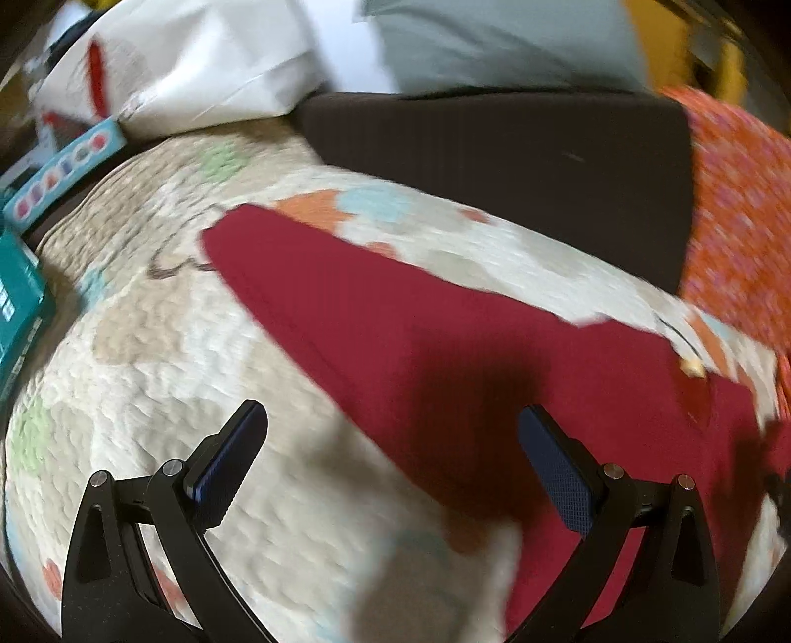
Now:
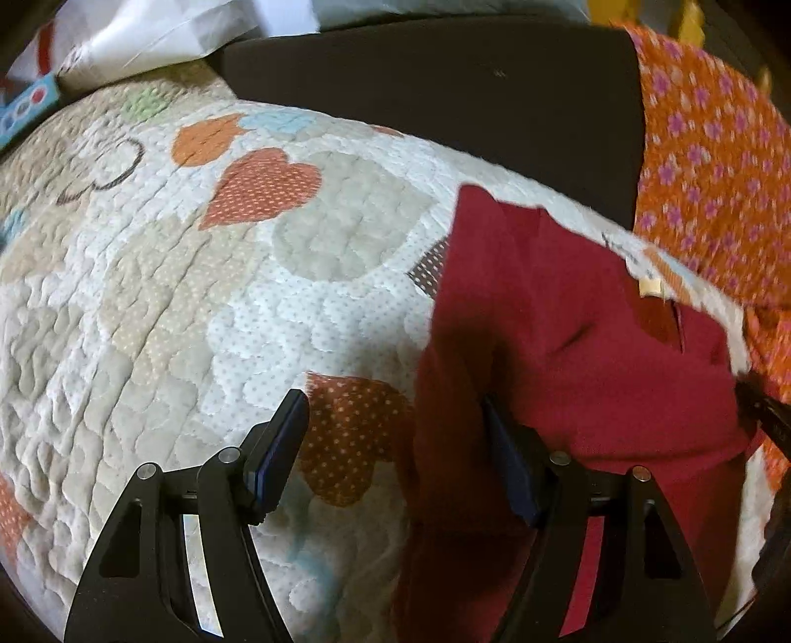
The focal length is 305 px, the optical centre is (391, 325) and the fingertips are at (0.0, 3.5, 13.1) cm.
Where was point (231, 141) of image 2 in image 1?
[336, 228]
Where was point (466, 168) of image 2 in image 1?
[548, 262]
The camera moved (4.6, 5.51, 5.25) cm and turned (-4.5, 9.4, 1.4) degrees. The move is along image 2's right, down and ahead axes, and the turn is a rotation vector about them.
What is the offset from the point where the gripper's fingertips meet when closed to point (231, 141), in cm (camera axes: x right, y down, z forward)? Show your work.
Same point in image 1: (336, 228)
Lens distortion: too large to triangulate
Estimated depth ≈ 21.7 cm
Right of the camera ≈ -15.0 cm
Down from the camera ≈ -17.1 cm
Offset = (right, down, depth) - fingertips = (-15.0, -17.1, 21.7) - (0.0, 3.5, 13.1) = (-15.0, -20.6, 8.6) cm
Between the fingers? no
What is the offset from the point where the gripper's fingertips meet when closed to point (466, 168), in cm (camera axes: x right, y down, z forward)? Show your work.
Same point in image 1: (548, 262)
Lens distortion: too large to triangulate
Estimated depth ≈ 26.2 cm
Right of the camera ≈ 7.2 cm
Down from the camera ≈ -15.2 cm
Offset = (right, down, depth) - fingertips = (7.2, -15.2, 26.2) - (0.0, 3.5, 13.1) = (7.2, -18.7, 13.1) cm
Between the fingers? no
